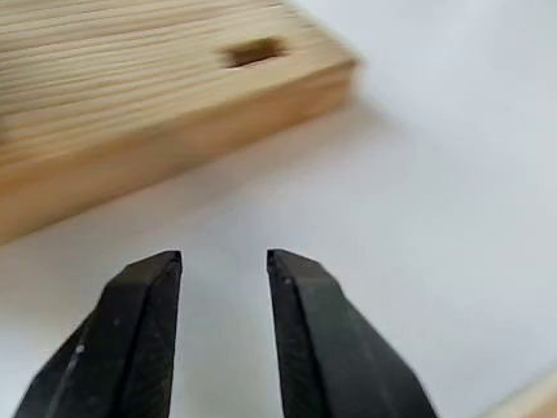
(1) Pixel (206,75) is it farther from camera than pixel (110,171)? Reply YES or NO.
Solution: YES
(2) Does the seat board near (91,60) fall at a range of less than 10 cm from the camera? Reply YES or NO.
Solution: NO
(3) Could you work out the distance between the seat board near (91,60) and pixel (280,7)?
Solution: The seat board near (91,60) and pixel (280,7) are 9.9 cm apart.
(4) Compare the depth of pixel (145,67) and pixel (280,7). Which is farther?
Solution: Seen from the camera, of pixel (145,67) and pixel (280,7) the further one is pixel (280,7).
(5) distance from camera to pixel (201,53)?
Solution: From the viewpoint of this photo, pixel (201,53) is 16.2 cm away.
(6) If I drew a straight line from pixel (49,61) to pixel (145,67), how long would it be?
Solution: Pixel (145,67) lies at a distance from pixel (49,61) of about 3.3 cm.
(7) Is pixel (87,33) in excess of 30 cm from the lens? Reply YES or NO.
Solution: NO
